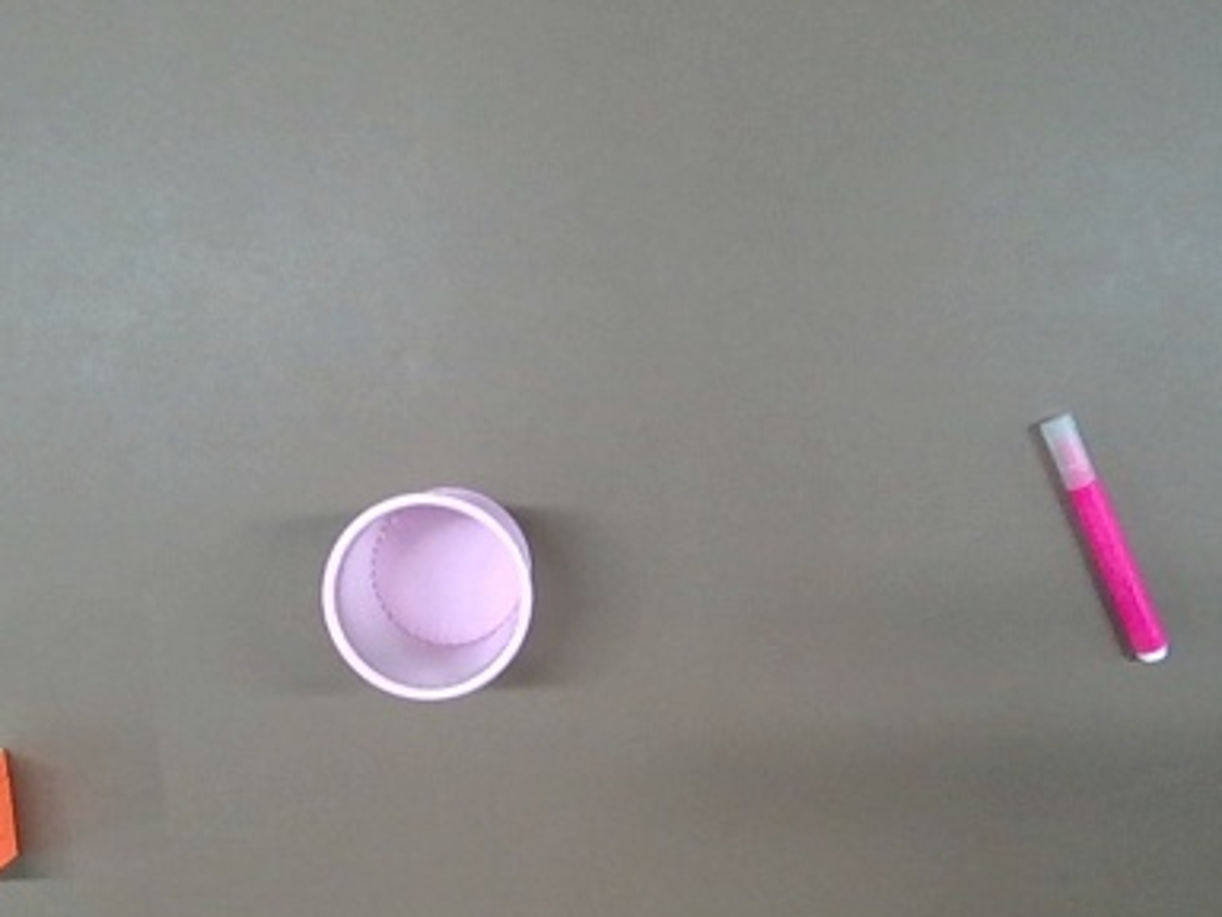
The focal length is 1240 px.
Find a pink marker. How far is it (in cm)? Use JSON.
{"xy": [1102, 536], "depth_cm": 60.4}
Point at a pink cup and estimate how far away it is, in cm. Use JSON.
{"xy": [431, 593], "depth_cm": 61.7}
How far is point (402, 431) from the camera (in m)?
0.613
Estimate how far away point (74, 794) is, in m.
0.648
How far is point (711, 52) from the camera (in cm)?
58.1
